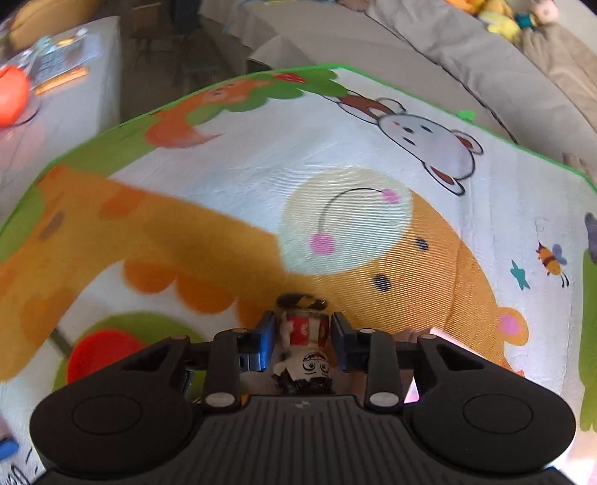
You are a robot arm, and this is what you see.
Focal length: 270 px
- Let me know whether the small toy figurine near x=304, y=343 is farther from the camera than 220 millimeters. Reply YES or NO.
= NO
- depth check: the spot at pixel x=340, y=97 vs the spot at pixel x=404, y=24, which is farther
= spot at pixel x=404, y=24
- What's the camera's distance to the spot at pixel x=236, y=27 (millimeters)? No need to be exact.
= 814
